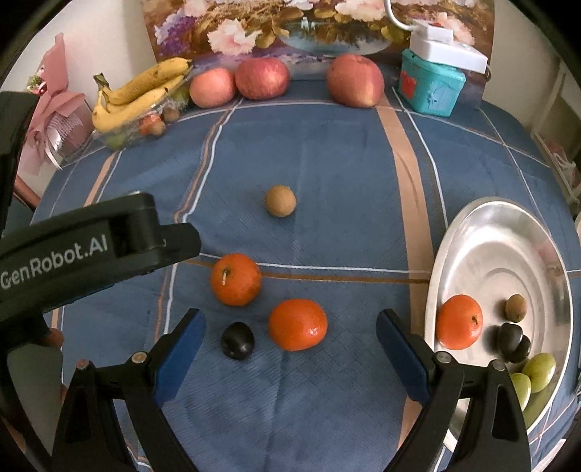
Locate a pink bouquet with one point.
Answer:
(54, 108)

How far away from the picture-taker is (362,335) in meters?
0.148

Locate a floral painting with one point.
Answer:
(290, 25)

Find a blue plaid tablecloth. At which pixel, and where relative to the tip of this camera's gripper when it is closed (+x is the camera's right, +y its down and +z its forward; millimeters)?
[326, 153], offset (37, -136, 84)

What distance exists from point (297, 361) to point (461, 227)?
0.165m

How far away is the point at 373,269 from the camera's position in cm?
16.5

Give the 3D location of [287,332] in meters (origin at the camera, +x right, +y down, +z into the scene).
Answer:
(-0.001, 0.050, 0.129)

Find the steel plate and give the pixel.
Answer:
(508, 254)

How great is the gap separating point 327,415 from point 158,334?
155 mm

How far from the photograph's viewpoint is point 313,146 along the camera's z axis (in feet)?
0.719

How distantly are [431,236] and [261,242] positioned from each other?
0.150 metres

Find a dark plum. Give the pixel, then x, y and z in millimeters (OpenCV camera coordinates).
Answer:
[238,340], at (-35, 62, 139)

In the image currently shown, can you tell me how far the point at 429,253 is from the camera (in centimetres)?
16.5

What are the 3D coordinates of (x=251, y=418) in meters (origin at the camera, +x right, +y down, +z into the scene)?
(-0.029, 0.127, 0.131)

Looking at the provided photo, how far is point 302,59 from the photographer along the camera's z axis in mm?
264

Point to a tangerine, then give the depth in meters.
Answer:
[298,324], 0.129 meters

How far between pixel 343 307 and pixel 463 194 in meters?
0.175

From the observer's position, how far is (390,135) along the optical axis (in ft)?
0.704

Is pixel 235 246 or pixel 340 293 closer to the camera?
pixel 340 293

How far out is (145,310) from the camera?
17.2 centimetres

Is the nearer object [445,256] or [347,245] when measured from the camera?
[445,256]

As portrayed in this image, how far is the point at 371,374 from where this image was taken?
0.446 ft

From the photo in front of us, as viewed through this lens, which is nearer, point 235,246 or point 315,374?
point 315,374
